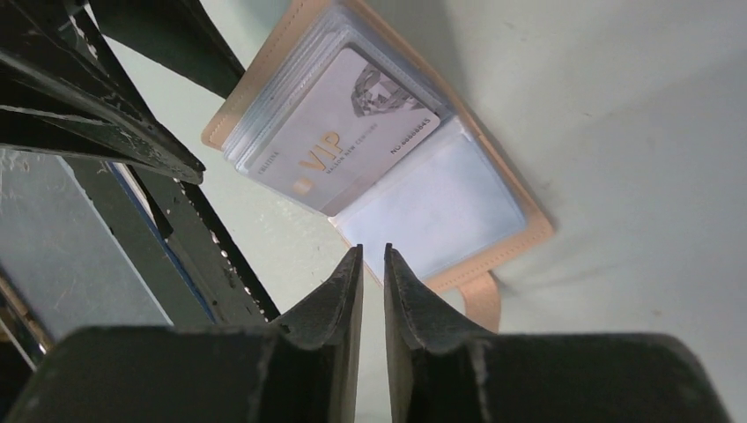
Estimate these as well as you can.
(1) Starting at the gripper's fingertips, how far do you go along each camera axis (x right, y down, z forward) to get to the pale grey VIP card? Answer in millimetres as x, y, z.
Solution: (-6, -58, 22)
